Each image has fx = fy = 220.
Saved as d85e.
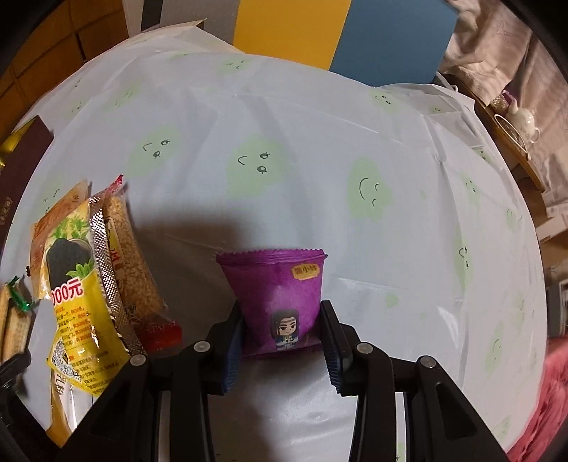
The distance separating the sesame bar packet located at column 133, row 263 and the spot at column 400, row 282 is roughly eighteen centimetres.
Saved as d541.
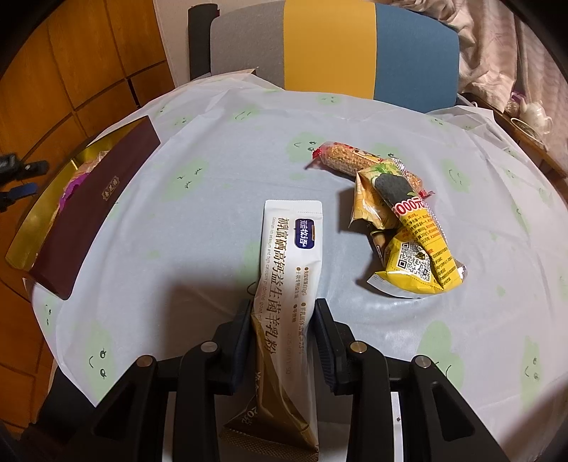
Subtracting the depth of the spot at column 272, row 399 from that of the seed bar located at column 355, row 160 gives ten centimetres.
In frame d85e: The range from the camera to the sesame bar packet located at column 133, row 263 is ten centimetres.
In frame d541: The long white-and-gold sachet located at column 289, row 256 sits fourteen centimetres from the camera.
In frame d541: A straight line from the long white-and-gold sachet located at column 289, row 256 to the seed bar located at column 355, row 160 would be eleven centimetres long.
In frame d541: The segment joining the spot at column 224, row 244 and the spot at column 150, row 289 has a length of seven centimetres.
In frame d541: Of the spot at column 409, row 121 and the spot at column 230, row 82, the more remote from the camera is the spot at column 230, row 82.
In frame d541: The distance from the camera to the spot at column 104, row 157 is seventeen centimetres.
